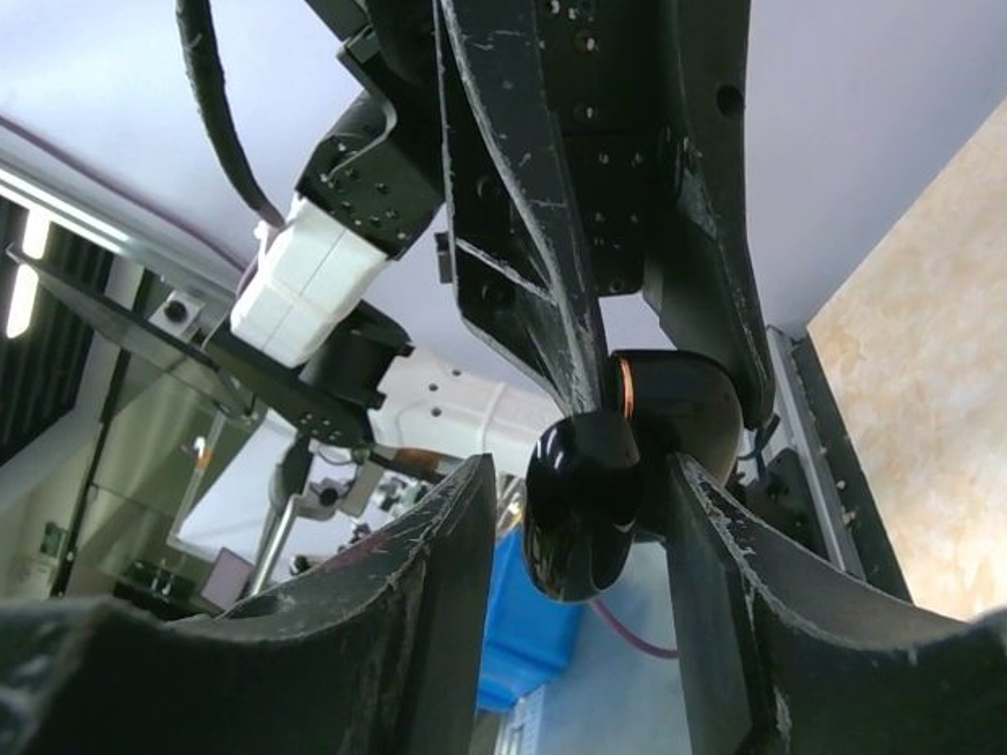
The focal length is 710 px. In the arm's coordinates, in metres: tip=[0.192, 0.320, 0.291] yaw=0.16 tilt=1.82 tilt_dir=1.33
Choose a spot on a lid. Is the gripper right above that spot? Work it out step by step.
Lid: at (582, 512)
Going straight down, the gripper lands: right of the picture
Error right in the picture ≈ -0.001 m
Error up in the picture ≈ -0.015 m
Picture right, in the arm's axes = (cos(yaw), sin(yaw)) = (cos(0.16), sin(0.16)) = (0.987, 0.159)
Picture up, in the arm's axes = (-sin(yaw), cos(yaw)) = (-0.159, 0.987)
Move = error right × picture right + error up × picture up = -0.001 × (0.987, 0.159) + (-0.015) × (-0.159, 0.987) = (0.001, -0.015) m
Goal = tip + move = (0.192, 0.320) + (0.001, -0.015) = (0.193, 0.305) m
Distance to move = √(0.001² + (-0.015)²) = 0.015 m
Lined up (within 0.02 m)? 0.015 < 0.02, so yes
